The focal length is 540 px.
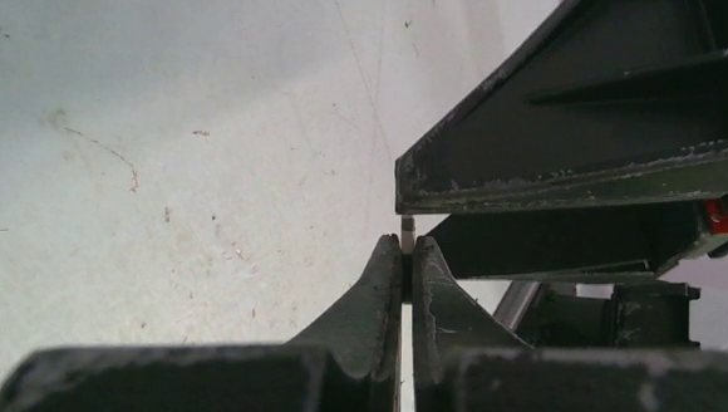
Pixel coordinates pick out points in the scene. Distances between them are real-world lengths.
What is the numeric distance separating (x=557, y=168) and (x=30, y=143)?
16.5 cm

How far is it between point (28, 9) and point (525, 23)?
467mm

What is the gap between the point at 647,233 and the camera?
6.95 inches

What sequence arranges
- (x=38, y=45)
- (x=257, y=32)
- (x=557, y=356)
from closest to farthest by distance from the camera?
(x=557, y=356)
(x=38, y=45)
(x=257, y=32)

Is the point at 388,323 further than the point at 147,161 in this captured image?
No

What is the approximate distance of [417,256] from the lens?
124 millimetres

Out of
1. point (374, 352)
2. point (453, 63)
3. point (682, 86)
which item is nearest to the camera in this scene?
point (374, 352)

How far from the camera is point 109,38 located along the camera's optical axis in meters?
0.203

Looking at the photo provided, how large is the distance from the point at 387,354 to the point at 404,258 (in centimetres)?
5.3

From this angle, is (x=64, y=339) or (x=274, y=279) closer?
(x=64, y=339)

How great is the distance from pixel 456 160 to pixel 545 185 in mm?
20

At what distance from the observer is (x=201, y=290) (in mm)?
232

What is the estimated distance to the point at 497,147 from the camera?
120 mm

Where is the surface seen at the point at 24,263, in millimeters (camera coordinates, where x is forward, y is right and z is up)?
(182, -107, -18)

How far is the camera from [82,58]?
0.640 feet

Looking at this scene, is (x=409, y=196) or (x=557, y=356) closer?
(x=557, y=356)

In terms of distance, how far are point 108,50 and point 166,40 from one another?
25mm

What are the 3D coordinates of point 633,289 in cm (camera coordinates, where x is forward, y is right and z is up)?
(45.9, 23.9, -7.4)

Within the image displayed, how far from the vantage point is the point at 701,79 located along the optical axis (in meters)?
0.111

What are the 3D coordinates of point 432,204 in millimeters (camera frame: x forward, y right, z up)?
(120, 16, 0)

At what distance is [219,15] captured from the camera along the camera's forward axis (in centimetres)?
24.0

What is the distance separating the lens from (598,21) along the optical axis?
0.125 m
